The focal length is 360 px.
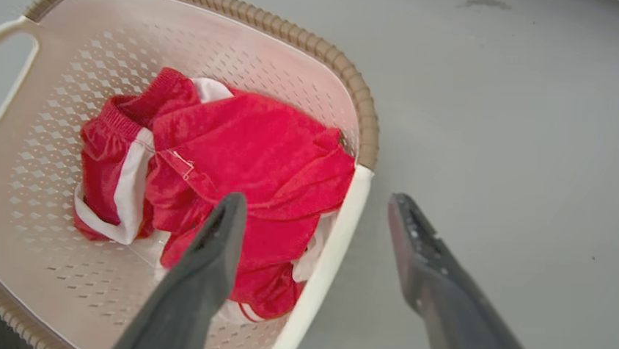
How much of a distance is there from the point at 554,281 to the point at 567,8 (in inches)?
9.91

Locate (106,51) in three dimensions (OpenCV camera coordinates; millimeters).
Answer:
(-198, -119, 352)

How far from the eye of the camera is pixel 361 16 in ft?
1.25

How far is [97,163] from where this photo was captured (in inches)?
14.13

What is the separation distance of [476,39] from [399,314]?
0.878 feet

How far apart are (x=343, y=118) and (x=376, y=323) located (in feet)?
0.60

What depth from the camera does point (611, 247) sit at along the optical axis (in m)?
0.28

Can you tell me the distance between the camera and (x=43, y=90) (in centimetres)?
33.2

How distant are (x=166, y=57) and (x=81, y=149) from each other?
12.9cm

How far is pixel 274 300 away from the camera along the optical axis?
29.1 cm

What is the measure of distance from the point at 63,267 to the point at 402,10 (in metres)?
0.40

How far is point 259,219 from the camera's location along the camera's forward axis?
0.30 meters

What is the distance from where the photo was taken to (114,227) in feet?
1.15

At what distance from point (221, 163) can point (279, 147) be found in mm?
54

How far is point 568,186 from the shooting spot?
30.3 cm

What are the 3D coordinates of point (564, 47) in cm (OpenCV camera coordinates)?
(23.4, -11.7, 32.8)

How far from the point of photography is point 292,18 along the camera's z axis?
40.0 centimetres

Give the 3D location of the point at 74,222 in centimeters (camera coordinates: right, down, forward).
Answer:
(-23.6, 4.9, 35.7)
